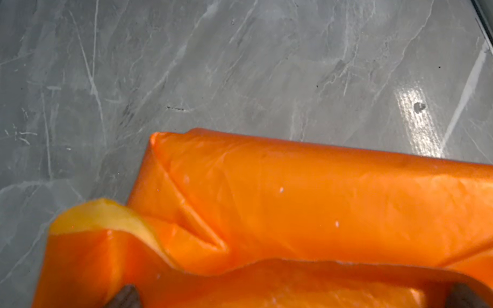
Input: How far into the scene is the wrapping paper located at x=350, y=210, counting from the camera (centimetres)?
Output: 11.0 cm.
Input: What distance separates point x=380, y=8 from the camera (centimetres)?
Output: 26.4 cm.
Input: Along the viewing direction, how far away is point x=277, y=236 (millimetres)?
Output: 110 mm.
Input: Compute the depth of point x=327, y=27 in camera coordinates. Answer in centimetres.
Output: 26.7 cm.
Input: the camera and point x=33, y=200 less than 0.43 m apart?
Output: Yes.
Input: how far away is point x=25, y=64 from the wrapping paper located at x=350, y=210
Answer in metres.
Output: 0.285 m.
